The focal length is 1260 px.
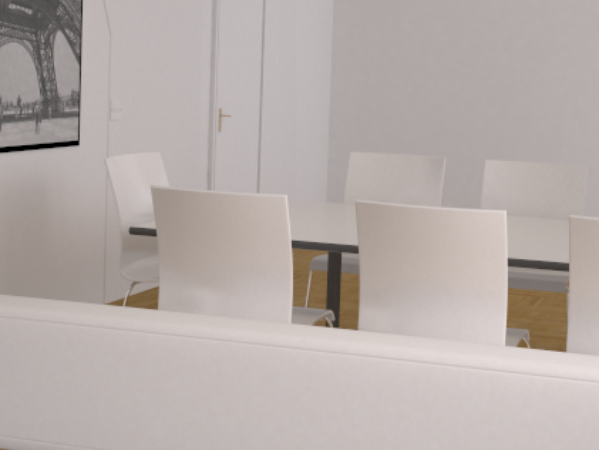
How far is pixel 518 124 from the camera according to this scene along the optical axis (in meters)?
10.1

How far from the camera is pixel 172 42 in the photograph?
743cm

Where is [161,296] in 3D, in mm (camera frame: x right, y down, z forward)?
(-457, 237, 4254)

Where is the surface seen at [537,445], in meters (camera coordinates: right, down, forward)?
(0.39, 0.36, 2.08)

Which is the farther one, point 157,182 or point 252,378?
point 157,182

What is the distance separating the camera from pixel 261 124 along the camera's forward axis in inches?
361

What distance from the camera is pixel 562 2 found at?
9883 millimetres

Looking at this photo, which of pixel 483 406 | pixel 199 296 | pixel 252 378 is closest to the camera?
pixel 483 406

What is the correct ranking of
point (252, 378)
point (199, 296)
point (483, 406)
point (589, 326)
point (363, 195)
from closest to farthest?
1. point (483, 406)
2. point (252, 378)
3. point (589, 326)
4. point (199, 296)
5. point (363, 195)

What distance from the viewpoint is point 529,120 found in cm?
1008

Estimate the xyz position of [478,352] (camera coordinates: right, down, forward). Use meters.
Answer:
(0.31, 0.22, 2.17)

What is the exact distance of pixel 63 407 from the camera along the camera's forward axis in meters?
2.38

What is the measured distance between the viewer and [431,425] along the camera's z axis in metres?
2.14

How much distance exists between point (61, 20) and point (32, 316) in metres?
4.04

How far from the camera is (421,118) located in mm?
10391

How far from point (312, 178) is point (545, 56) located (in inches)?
84.4

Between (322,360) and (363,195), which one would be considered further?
(363,195)

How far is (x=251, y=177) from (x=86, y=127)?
2635 mm

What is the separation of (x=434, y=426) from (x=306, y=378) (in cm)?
24

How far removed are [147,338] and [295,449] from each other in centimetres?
35

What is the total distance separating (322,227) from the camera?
481 cm

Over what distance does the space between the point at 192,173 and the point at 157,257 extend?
2451 mm
